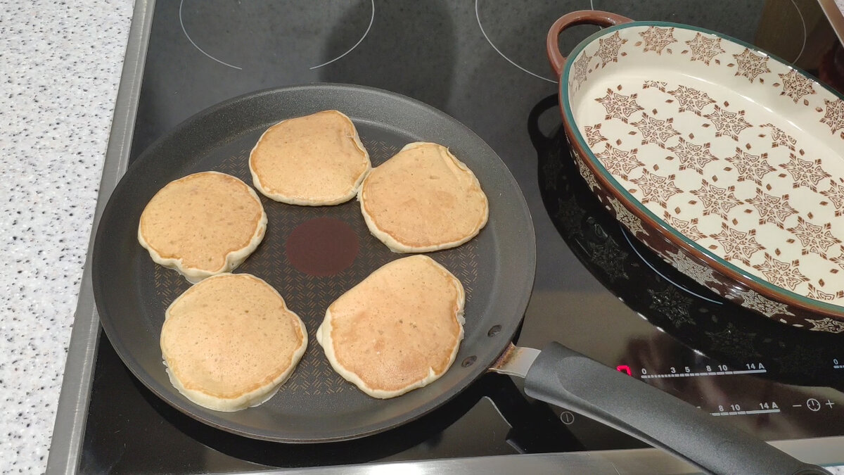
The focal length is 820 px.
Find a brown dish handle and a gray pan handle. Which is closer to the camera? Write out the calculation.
Brown dish handle: at (573, 22), depth ≈ 59.2 cm
Gray pan handle: at (651, 416), depth ≈ 40.9 cm
Compare the depths: 40.9 < 59.2
Answer: gray pan handle
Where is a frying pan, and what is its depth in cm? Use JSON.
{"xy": [321, 286], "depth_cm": 51.8}
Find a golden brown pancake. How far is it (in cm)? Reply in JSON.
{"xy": [231, 341], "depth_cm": 47.4}
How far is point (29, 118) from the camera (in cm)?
58.9
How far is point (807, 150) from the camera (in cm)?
59.7
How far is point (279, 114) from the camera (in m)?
0.588
